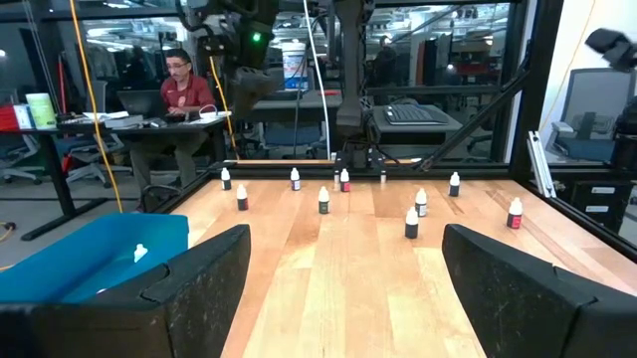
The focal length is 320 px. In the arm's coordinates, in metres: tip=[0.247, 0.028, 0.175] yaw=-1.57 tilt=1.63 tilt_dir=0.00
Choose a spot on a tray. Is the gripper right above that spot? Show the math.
Tray: at (70, 261)
Going straight down, the gripper lands: below the image
Offset right in the image ≈ -0.313 m
Offset up in the image ≈ 0.236 m
Image right, in the arm's axes = (cos(yaw), sin(yaw)) = (cos(-1.57), sin(-1.57)) = (0.001, -1.000)
Image up, in the arm's axes = (-sin(yaw), cos(yaw)) = (1.000, 0.001)
Move = offset right * image right + offset up * image up = -0.313 * (0.001, -1.000) + 0.236 * (1.000, 0.001) = (0.236, 0.313) m
Target = tip + move = (0.247, 0.028) + (0.236, 0.313) = (0.483, 0.341) m
Distance to move = sqrt(0.236^2 + 0.313^2) = 0.392 m
Lined up (within 0.02 m)? 0.392 >= 0.02, so no
